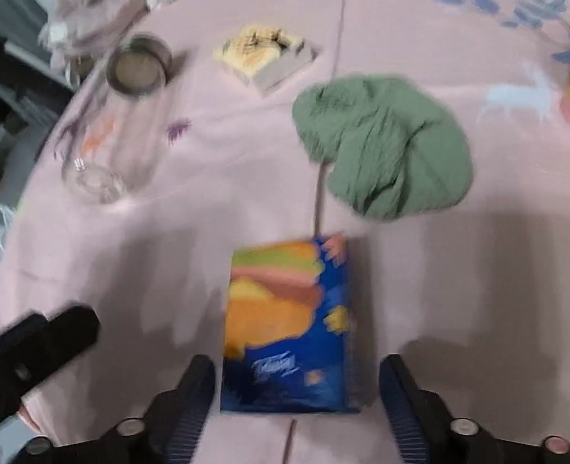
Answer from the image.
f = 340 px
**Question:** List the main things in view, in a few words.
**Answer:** Colourful box, green cloth, clear container, small yellowish packet, dark gripper parts

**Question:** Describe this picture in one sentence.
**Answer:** A blue, yellow and orange box stands between dark gripper fingers on a pale pink surface, with a crumpled green cloth, a clear container and a small yellowish packet behind it.

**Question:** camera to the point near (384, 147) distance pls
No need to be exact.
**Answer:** 0.14m

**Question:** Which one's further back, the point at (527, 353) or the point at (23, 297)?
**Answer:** the point at (23, 297)

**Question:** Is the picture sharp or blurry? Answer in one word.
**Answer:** Blurry

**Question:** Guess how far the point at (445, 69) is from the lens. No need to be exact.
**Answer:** 0.19m

